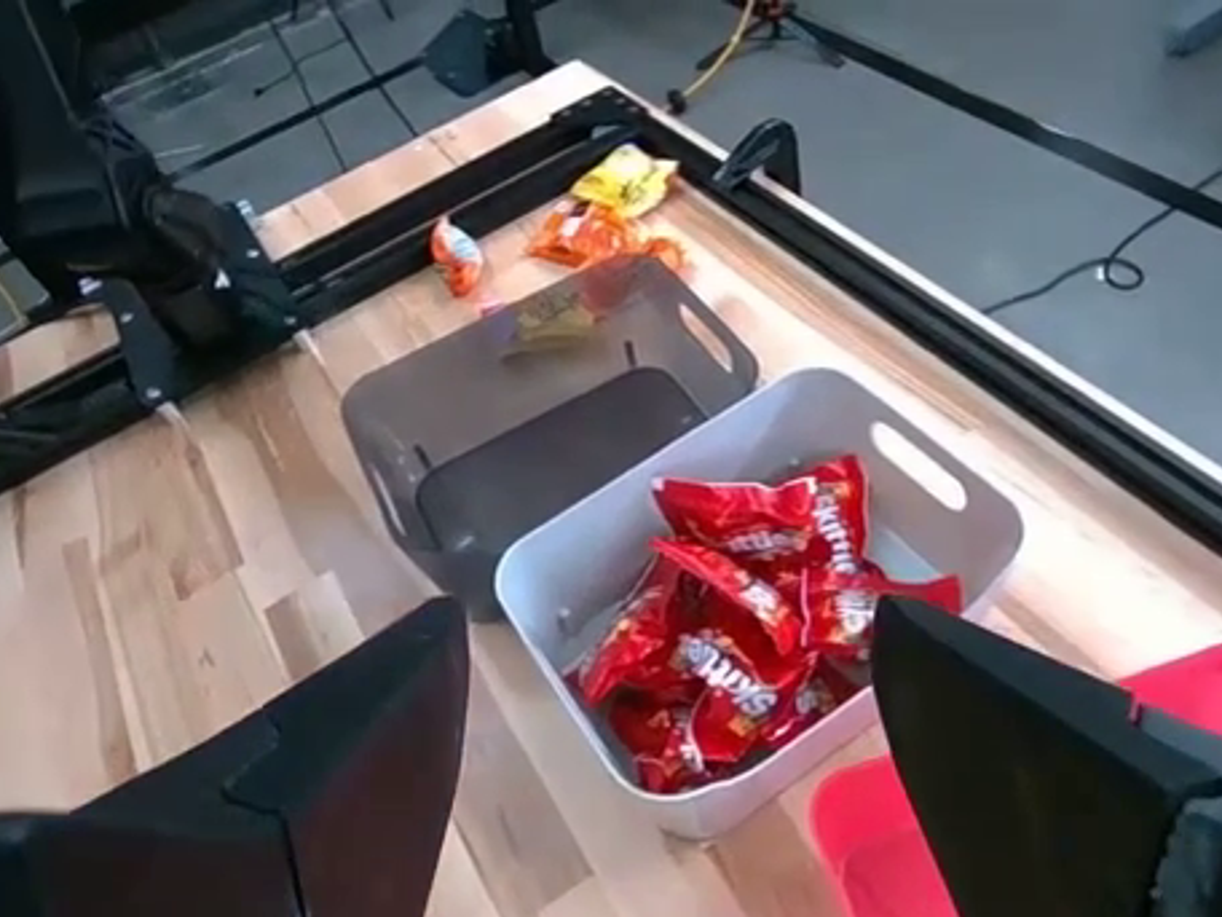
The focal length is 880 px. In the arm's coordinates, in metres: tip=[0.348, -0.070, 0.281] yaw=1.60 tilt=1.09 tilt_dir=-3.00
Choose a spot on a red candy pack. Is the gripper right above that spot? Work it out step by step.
Red candy pack: pixel (695, 559)
Going straight down, the gripper lands: below the picture
Gap right in the picture ≈ -0.016 m
Gap up in the picture ≈ 0.164 m
Picture right, in the arm's axes = (cos(yaw), sin(yaw)) = (cos(1.60), sin(1.60)) = (-0.029, 1.000)
Picture up, in the arm's axes = (-sin(yaw), cos(yaw)) = (-1.000, -0.029)
Move = gap right × picture right + gap up × picture up = -0.016 × (-0.029, 1.000) + 0.164 × (-1.000, -0.029) = (-0.164, -0.021) m
Goal = tip + move = (0.348, -0.070) + (-0.164, -0.021) = (0.184, -0.091) m
Distance to move = √((-0.164)² + (-0.021)²) = 0.165 m
Lined up (within 0.02 m)? 0.165 ≥ 0.02, so no
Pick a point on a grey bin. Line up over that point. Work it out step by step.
Grey bin: pixel (491, 430)
Going straight down, the gripper lands: below the picture
Gap right in the picture ≈ -0.141 m
Gap up in the picture ≈ 0.326 m
Picture right, in the arm's axes = (cos(yaw), sin(yaw)) = (cos(1.60), sin(1.60)) = (-0.029, 1.000)
Picture up, in the arm's axes = (-sin(yaw), cos(yaw)) = (-1.000, -0.029)
Move = gap right × picture right + gap up × picture up = -0.141 × (-0.029, 1.000) + 0.326 × (-1.000, -0.029) = (-0.322, -0.150) m
Goal = tip + move = (0.348, -0.070) + (-0.322, -0.150) = (0.026, -0.220) m
Distance to move = √((-0.322)² + (-0.150)²) = 0.355 m
Lined up already (within 0.02 m)? 0.355 ≥ 0.02, so no
